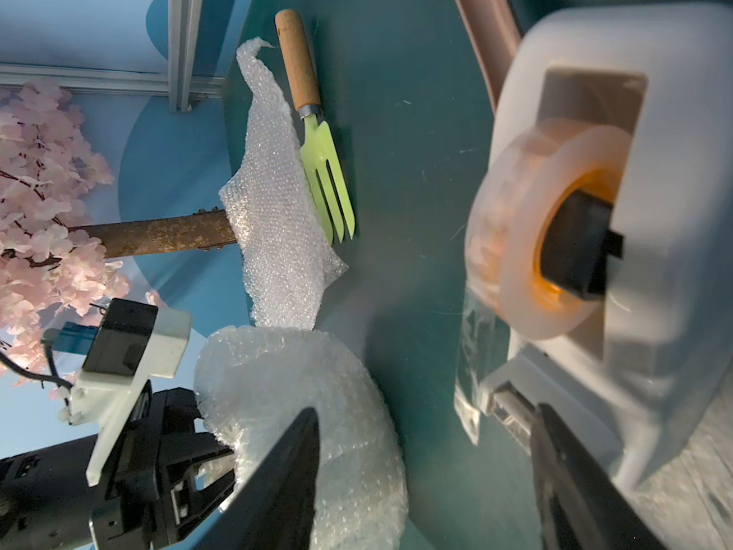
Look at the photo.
lateral and vertical fingertip move to the dispenser at (695,196) (cm; use signs: + is right and down)	(+4.9, -6.3)
the dispenser at (695,196) depth (from camera) (cm)	6.6
